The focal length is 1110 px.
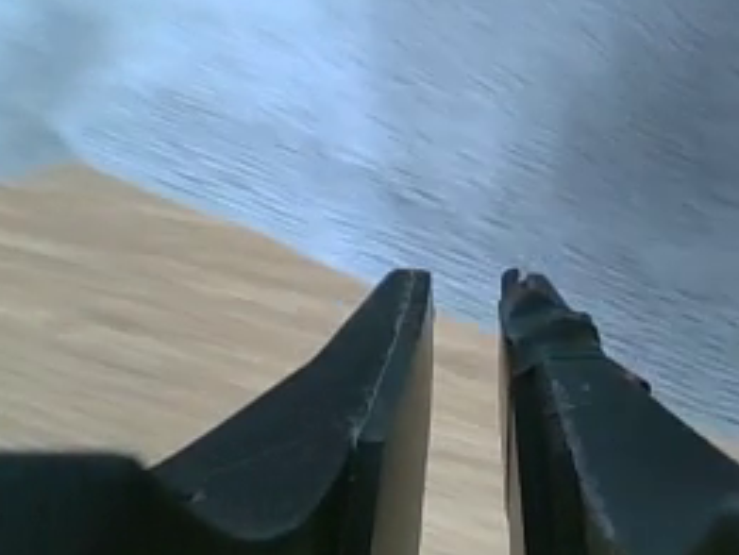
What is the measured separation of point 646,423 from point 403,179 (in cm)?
11.4

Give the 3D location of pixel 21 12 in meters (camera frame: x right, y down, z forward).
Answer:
(-0.073, -0.056, 0.237)

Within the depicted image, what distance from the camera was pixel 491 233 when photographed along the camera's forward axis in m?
0.20

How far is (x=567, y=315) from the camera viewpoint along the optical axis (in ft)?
0.40

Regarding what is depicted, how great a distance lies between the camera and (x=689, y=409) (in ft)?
0.62

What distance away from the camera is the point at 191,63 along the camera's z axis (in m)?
0.22

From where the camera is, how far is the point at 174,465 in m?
0.09

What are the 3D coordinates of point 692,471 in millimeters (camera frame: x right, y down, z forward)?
(23, 14, 80)

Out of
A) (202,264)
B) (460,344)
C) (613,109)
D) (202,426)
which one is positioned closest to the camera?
(613,109)

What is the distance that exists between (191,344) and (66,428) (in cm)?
7.3

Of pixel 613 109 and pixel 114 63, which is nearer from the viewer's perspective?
pixel 613 109

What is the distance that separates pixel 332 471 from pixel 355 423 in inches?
0.46

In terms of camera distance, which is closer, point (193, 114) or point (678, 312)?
point (678, 312)

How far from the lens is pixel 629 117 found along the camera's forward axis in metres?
0.17

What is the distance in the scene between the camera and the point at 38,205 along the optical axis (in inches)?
11.31

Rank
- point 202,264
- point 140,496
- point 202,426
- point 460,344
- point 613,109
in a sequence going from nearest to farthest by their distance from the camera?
point 140,496, point 613,109, point 460,344, point 202,264, point 202,426

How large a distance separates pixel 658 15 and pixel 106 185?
149 mm

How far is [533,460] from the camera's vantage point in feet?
0.29

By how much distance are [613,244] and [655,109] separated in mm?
26

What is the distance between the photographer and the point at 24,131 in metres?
0.26

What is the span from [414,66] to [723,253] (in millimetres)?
60

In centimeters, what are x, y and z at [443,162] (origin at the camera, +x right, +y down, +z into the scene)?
(1.3, -2.0, 19.4)

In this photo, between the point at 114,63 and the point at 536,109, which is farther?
the point at 114,63
